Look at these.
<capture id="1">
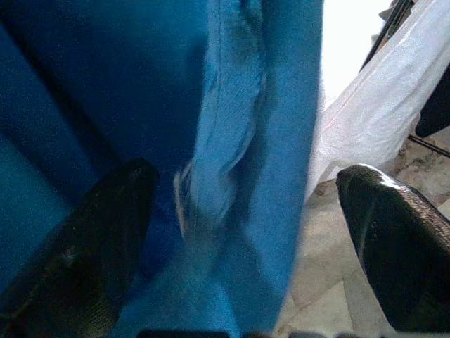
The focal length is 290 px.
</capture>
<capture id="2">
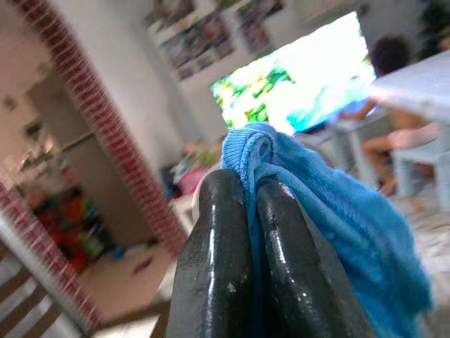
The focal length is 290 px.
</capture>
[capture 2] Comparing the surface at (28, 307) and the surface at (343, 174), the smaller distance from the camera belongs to the surface at (343, 174).
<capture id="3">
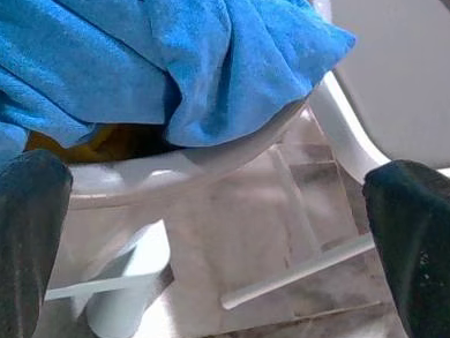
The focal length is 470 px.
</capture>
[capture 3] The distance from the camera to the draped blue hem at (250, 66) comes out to 18 cm.
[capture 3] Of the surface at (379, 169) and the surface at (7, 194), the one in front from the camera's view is the surface at (7, 194).
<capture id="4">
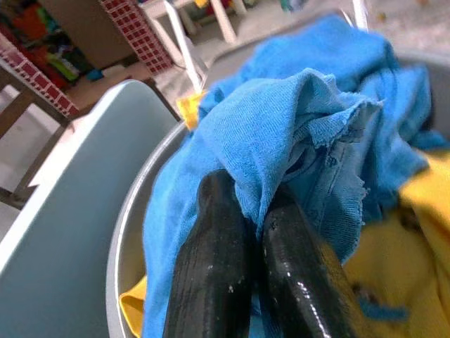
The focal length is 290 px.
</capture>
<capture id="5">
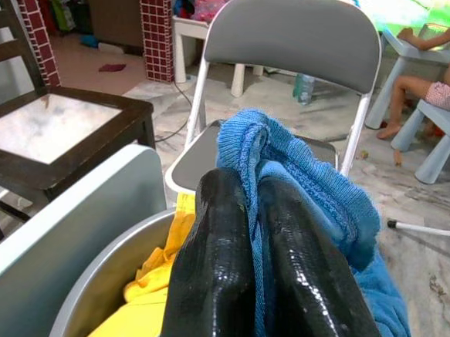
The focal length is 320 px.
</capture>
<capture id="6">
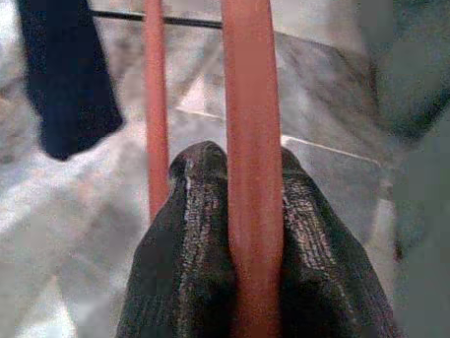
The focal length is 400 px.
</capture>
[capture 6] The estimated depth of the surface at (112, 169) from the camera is 82 cm.
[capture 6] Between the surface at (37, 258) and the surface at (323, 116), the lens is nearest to the surface at (37, 258).
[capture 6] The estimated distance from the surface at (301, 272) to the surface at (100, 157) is 82 cm.
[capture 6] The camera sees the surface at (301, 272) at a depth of 6 cm.
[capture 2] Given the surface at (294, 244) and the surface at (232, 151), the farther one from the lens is the surface at (232, 151).
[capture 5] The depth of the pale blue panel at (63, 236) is 33 cm.
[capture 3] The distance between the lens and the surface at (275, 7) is 19 cm.
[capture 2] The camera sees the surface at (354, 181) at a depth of 11 cm.
